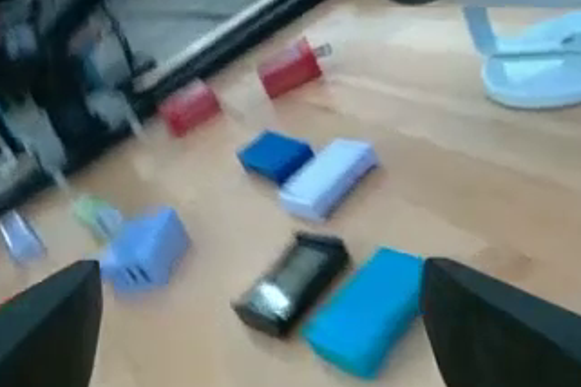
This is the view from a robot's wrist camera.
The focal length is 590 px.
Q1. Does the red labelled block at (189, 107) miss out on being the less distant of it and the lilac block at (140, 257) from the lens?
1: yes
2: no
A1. 1

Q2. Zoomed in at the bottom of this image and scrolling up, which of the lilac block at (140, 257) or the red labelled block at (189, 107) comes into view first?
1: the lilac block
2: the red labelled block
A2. 1

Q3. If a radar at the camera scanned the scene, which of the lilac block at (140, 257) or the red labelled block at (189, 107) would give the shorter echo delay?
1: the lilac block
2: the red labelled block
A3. 1

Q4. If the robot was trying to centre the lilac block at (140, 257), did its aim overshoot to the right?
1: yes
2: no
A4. 1

